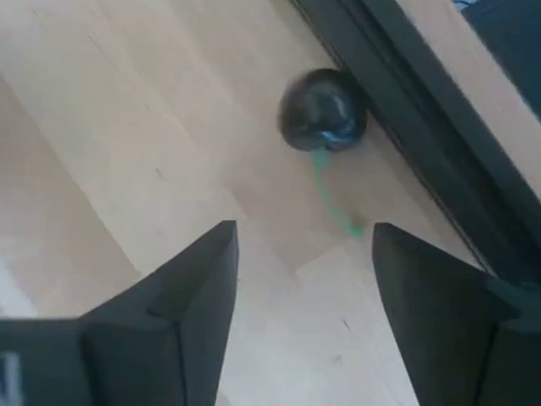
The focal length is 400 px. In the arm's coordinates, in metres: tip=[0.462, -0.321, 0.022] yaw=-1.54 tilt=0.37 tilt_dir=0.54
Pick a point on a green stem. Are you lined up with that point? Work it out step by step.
Green stem: at (326, 193)
Spot straight below the gripper: (307, 242)
Offset right in the picture ≈ 0.005 m
Offset up in the picture ≈ 0.016 m
Picture right, in the arm's axes = (cos(yaw), sin(yaw)) = (cos(-1.54), sin(-1.54)) = (0.031, -1.000)
Picture up, in the arm's axes = (-sin(yaw), cos(yaw)) = (1.000, 0.031)
Move = offset right × picture right + offset up × picture up = 0.005 × (0.031, -1.000) + 0.016 × (1.000, 0.031) = (0.016, -0.005) m
Goal = tip + move = (0.462, -0.321) + (0.016, -0.005) = (0.478, -0.326) m
Distance to move = √(0.016² + (-0.005)²) = 0.017 m
Lined up (within 0.02 m)? 0.017 < 0.02, so yes
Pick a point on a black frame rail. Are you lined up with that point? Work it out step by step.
Black frame rail: at (426, 125)
Spot straight below the gripper: (307, 242)
Offset right in the picture ≈ 0.032 m
Offset up in the picture ≈ 0.035 m
Picture right, in the arm's axes = (cos(yaw), sin(yaw)) = (cos(-1.54), sin(-1.54)) = (0.031, -1.000)
Picture up, in the arm's axes = (-sin(yaw), cos(yaw)) = (1.000, 0.031)
Move = offset right × picture right + offset up × picture up = 0.032 × (0.031, -1.000) + 0.035 × (1.000, 0.031) = (0.036, -0.031) m
Goal = tip + move = (0.462, -0.321) + (0.036, -0.031) = (0.498, -0.352) m
Distance to move = √(0.036² + (-0.031)²) = 0.048 m
Lined up (within 0.02 m)? 0.048 ≥ 0.02, so no
